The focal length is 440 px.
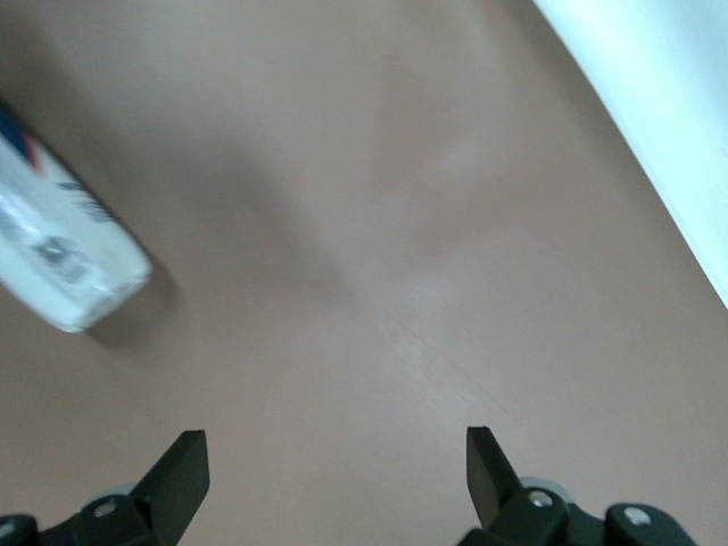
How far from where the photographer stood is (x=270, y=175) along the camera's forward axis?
1.117 ft

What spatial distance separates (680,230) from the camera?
37.4 centimetres

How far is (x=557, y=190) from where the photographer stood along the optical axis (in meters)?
0.365

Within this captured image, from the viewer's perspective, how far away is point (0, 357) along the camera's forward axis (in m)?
0.328

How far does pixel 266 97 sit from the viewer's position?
13.16 inches

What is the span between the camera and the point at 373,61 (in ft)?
1.120

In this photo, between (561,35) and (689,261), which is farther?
(689,261)

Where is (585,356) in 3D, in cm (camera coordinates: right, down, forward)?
(19.0, 7.1, 38.1)

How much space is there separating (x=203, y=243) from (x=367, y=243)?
0.128m

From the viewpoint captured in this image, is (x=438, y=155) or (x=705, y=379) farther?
(x=705, y=379)

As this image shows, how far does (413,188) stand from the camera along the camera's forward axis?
354 millimetres

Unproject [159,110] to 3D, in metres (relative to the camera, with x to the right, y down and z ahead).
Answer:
(-0.154, -0.122, 0.325)

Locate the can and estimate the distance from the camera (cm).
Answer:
(64, 269), 28.0 cm

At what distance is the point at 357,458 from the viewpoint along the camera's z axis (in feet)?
1.201

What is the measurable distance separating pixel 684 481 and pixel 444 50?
437 mm

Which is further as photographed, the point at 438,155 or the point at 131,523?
the point at 438,155

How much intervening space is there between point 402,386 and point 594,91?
29.0 cm

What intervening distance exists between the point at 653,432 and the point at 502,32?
0.372 meters
